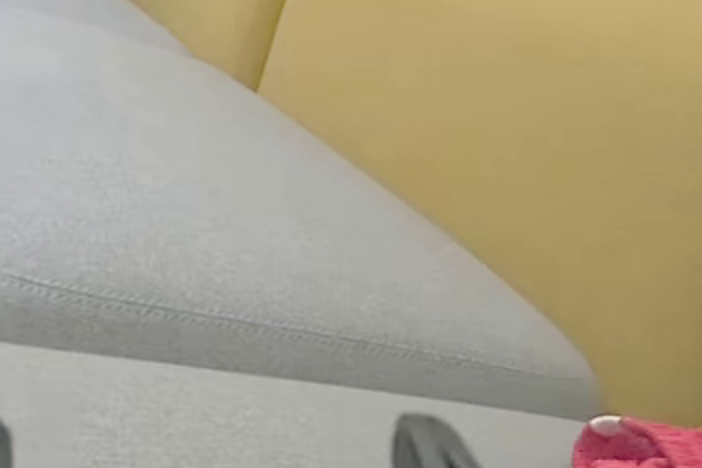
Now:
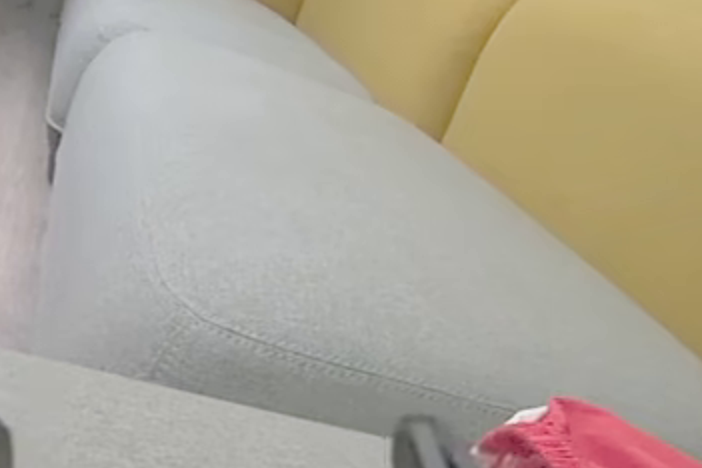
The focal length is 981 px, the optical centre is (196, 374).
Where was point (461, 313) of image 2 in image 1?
[254, 243]
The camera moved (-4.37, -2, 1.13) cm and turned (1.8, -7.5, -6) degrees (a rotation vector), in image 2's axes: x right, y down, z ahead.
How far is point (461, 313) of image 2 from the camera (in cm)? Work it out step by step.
Same point in image 1: (254, 243)
Lens distortion: small
Corrected for the turn = (254, 243) rotated by (-1.8, 7.5, 6) degrees = (396, 286)
Disparity in x = 396 - 461 = -65 px
Pixels from centre = 396 - 196 = 200 px
Depth = (focal length * move right - pixels from centre * move ahead) / disparity = (981 * (-4.37) - 200 * 1.13) / (-65) = (-4286.97 - 226) / (-65) = -4512.97 / (-65) = 69.4 cm
